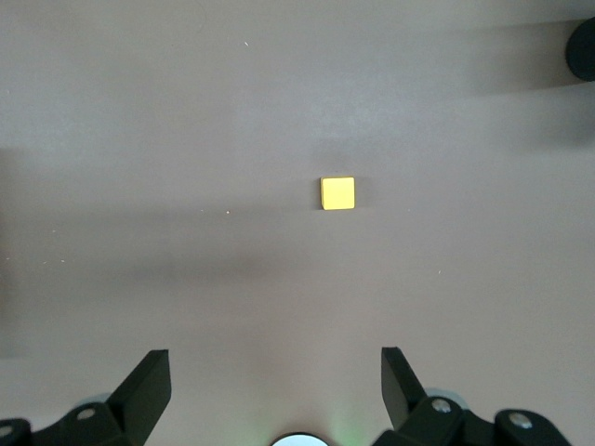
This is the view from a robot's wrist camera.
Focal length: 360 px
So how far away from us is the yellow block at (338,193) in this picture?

Estimated at 57.1 centimetres.

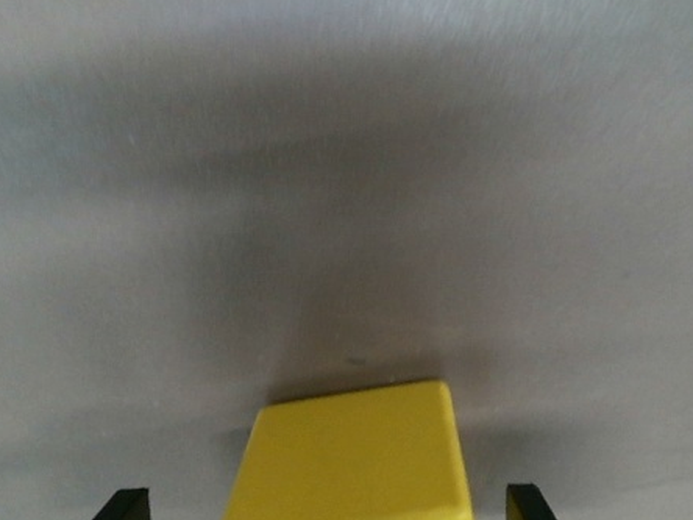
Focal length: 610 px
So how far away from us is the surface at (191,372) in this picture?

Estimated at 15.9 centimetres.

